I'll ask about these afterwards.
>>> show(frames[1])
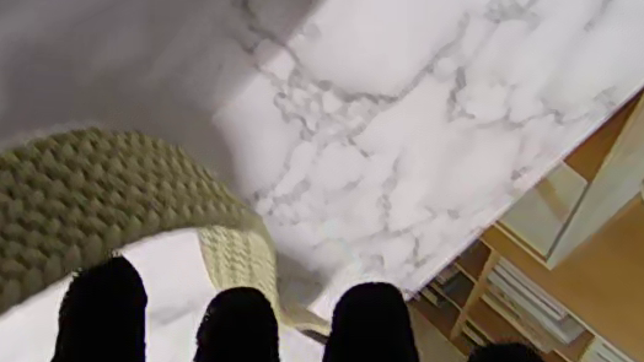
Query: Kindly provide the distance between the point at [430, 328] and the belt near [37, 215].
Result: I'd say 62.5 cm.
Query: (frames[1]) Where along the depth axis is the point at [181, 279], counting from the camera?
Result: 23.3 cm from the camera.
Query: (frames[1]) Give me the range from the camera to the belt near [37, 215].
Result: Maybe 12.6 cm.
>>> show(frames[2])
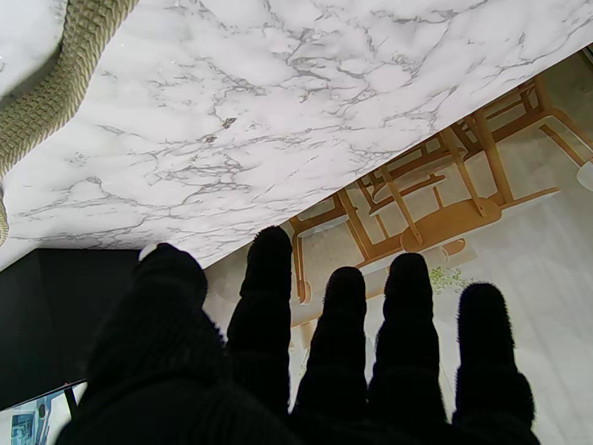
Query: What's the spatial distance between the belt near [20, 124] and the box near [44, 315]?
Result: Close to 25.2 cm.
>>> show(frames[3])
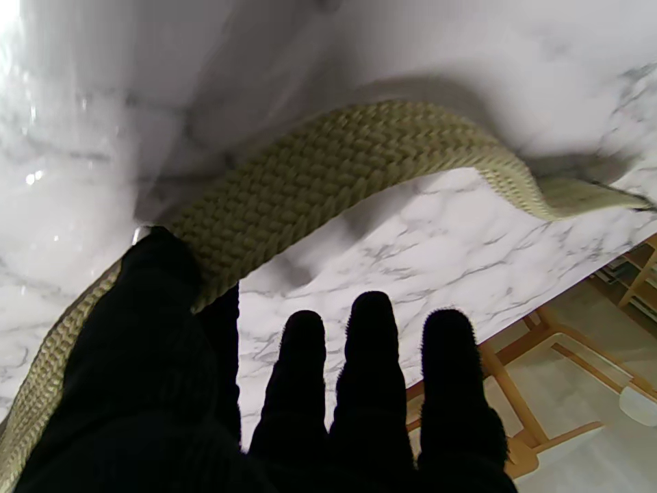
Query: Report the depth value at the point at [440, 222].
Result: Roughly 19.8 cm.
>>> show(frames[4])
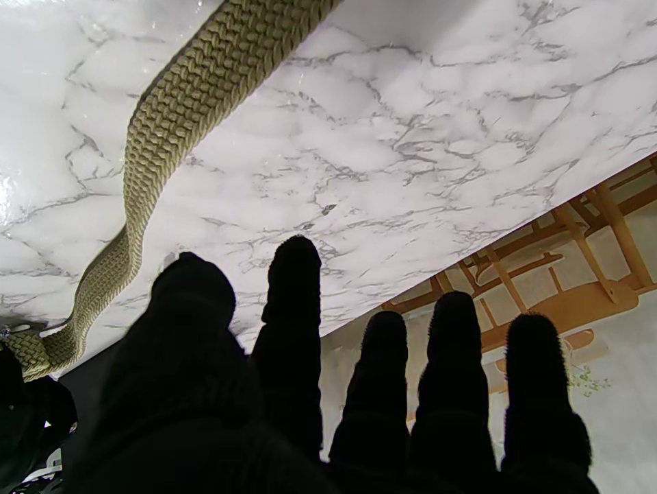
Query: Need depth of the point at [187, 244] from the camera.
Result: That's 27.5 cm.
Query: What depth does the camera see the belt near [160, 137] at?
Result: Close to 17.0 cm.
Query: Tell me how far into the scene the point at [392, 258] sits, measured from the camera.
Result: About 41.5 cm from the camera.
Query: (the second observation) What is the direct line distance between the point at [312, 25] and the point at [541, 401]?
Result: Looks like 59.9 cm.
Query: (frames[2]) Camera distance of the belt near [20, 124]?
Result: Its depth is about 20.9 cm.
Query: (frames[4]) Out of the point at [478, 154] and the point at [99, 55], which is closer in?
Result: That would be the point at [99, 55].
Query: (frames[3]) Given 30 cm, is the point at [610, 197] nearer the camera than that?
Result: Yes.
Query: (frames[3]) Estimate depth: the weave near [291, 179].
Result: Roughly 10.4 cm from the viewpoint.
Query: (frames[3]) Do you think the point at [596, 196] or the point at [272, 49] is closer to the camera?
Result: Looks like the point at [272, 49].
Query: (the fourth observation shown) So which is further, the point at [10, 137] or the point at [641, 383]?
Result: The point at [641, 383], by depth.
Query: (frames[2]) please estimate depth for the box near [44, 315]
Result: It's 37.6 cm away.
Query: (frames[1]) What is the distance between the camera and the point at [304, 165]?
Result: It's roughly 23.9 cm from the lens.
